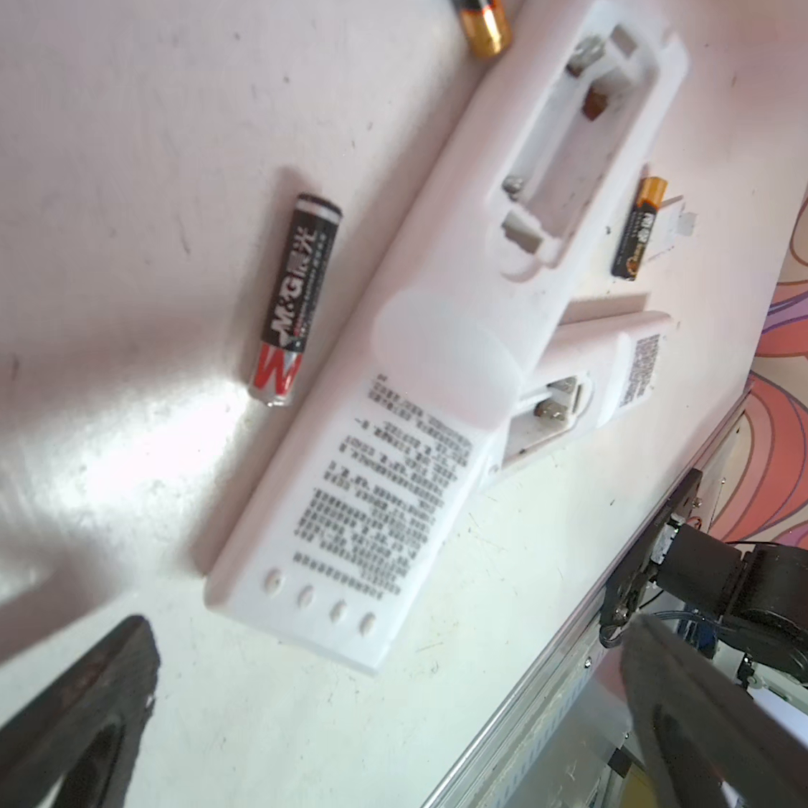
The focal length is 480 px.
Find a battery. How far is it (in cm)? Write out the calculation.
Position in the image: (315, 221)
Edges: (264, 402), (321, 198)
Apparent size = sqrt((321 - 264)**2 + (402 - 198)**2) = 212 px
Physical size ~ 4.2 cm
Depth = focal length * physical size / apparent size = 480 * 4.2 / 212 = 9.5 cm
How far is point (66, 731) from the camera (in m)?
0.069
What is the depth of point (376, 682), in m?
0.189
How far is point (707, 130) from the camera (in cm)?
26.0
